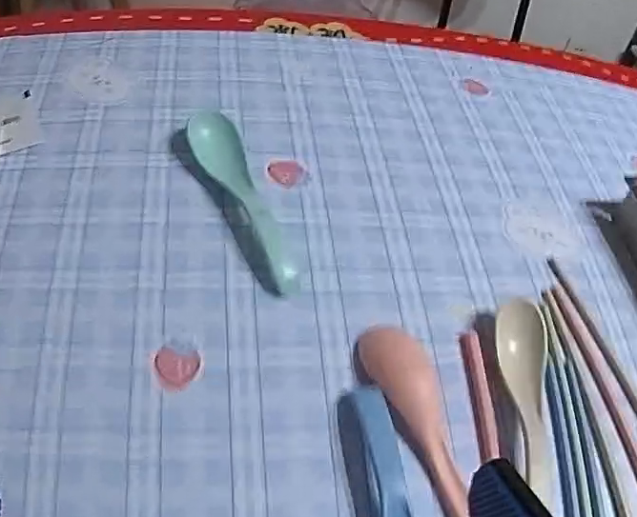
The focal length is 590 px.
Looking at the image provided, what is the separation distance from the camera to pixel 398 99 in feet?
1.600

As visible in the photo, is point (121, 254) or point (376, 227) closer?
point (121, 254)

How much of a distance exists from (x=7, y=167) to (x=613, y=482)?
0.450m

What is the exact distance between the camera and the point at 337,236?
1.248 feet

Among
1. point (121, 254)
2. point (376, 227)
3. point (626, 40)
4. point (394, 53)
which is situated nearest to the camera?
point (121, 254)

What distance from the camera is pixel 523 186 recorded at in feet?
1.476

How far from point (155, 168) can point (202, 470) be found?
0.212 metres

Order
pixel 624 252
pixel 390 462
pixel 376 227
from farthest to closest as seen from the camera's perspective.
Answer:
pixel 624 252 → pixel 376 227 → pixel 390 462

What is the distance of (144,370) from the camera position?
30.0cm

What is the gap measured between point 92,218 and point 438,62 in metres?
0.357

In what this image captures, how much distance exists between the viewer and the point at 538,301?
1.248 ft

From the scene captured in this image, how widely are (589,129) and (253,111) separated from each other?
32.9 cm

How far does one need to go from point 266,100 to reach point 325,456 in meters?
0.284

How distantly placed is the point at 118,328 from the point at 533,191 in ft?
1.077

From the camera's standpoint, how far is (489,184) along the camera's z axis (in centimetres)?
44.3

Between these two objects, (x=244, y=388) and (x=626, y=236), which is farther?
(x=626, y=236)

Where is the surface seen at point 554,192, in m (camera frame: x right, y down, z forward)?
(0.194, -0.056, 0.454)

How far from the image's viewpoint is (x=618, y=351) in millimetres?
368

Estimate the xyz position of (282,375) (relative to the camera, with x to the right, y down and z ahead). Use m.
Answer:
(-0.019, 0.063, 0.314)

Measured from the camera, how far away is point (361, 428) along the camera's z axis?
30.1 centimetres

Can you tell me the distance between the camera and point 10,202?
13.80 inches

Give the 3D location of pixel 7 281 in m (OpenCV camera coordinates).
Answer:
(-0.184, 0.011, 0.315)

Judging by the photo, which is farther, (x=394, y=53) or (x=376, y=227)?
(x=394, y=53)
